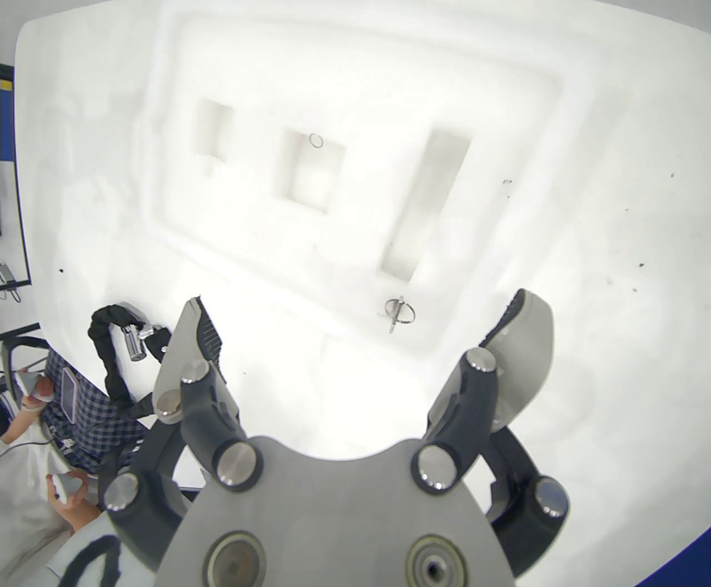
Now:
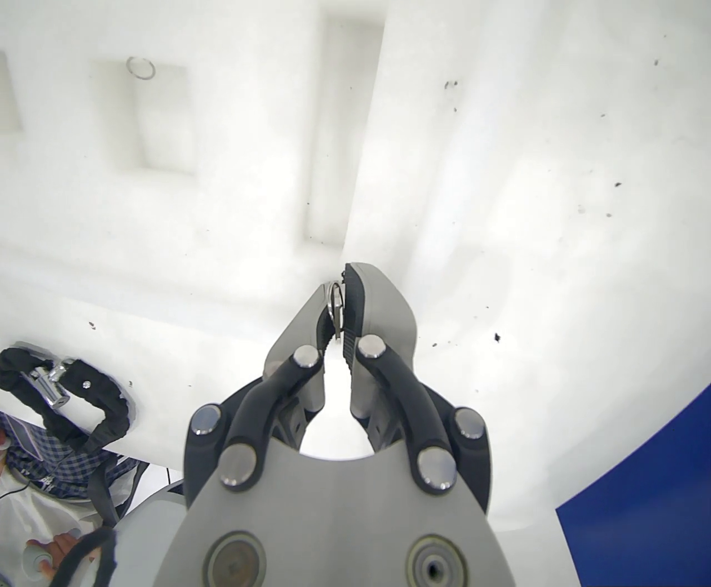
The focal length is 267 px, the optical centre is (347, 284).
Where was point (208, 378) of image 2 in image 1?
[262, 370]
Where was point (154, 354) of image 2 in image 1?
[229, 337]
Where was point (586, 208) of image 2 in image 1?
[608, 286]
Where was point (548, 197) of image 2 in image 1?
[575, 271]
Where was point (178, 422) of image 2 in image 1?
hidden
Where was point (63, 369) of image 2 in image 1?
[151, 332]
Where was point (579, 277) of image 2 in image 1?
[602, 346]
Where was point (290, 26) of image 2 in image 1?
[410, 136]
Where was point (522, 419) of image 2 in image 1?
hidden
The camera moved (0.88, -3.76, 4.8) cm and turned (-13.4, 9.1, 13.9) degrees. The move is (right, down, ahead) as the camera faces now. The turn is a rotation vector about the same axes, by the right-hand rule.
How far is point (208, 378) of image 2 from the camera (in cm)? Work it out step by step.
Same point in image 1: (262, 370)
Lens distortion: small
Corrected for the turn = (262, 370) rotated by (13.4, -9.1, -13.9) degrees = (235, 331)
Disparity in y = 331 - 378 = -47 px
Pixels from centre = 331 - 284 = 47 px
Depth = (focal length × move down - pixels from centre × move ahead) / disparity = (267 × (-3.76) - 47 × 4.8) / (-47) = (-1003.92 - 225.6) / (-47) = -1229.52 / (-47) = 26.2 cm
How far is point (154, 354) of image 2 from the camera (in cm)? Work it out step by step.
Same point in image 1: (229, 337)
Lens distortion: small
Corrected for the turn = (229, 337) rotated by (13.4, -9.1, -13.9) degrees = (189, 309)
Disparity in y = 309 - 354 = -45 px
Pixels from centre = 309 - 284 = 25 px
Depth = (focal length × move down - pixels from centre × move ahead) / disparity = (267 × (-3.76) - 25 × 4.8) / (-45) = (-1003.92 - 120) / (-45) = -1123.92 / (-45) = 25.0 cm
